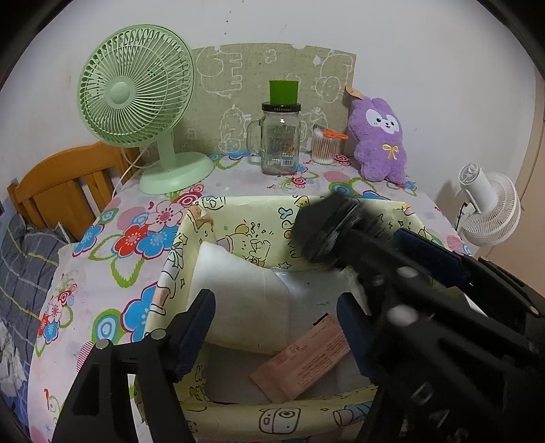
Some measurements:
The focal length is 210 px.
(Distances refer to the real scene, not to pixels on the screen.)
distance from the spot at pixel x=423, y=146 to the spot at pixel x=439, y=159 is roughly 10.2 centimetres
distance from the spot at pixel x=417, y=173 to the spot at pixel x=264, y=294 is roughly 66.8 centimetres
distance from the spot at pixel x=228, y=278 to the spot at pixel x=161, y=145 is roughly 35.4 centimetres
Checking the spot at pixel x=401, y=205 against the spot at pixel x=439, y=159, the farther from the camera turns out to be the spot at pixel x=439, y=159.
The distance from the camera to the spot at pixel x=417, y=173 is 54.8 centimetres.
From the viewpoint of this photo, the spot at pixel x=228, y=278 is 13.9 centimetres away.
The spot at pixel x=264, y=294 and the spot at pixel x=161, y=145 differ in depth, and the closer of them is the spot at pixel x=264, y=294.
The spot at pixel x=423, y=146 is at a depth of 47.9 centimetres.
